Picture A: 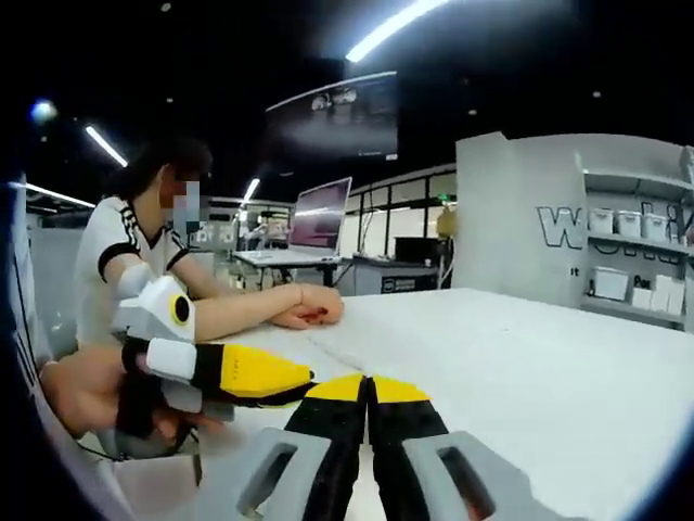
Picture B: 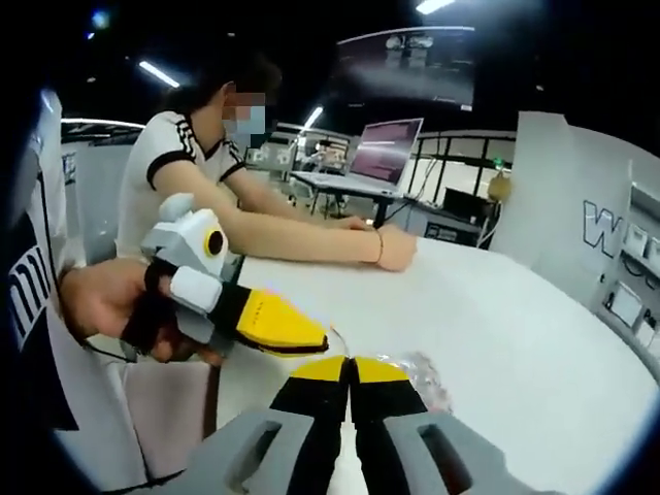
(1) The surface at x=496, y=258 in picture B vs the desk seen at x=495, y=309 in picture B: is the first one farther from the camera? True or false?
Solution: True
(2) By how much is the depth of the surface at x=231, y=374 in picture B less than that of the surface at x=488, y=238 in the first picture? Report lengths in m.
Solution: 2.34 m
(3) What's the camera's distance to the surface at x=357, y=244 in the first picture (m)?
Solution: Approx. 5.33 m
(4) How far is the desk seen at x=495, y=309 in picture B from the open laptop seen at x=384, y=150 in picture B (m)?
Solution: Approx. 0.57 m
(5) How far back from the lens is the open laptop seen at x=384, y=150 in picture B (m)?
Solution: Approx. 0.65 m
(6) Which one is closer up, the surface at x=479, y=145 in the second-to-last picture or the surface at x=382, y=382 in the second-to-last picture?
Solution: The surface at x=382, y=382 in the second-to-last picture
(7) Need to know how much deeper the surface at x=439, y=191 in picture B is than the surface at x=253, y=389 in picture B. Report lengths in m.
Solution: Approx. 3.86 m
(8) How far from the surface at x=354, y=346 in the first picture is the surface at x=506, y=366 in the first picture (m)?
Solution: Approx. 0.26 m
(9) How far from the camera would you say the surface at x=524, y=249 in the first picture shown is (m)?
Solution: Approx. 2.15 m
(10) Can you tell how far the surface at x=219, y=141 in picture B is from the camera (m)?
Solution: Approx. 0.44 m
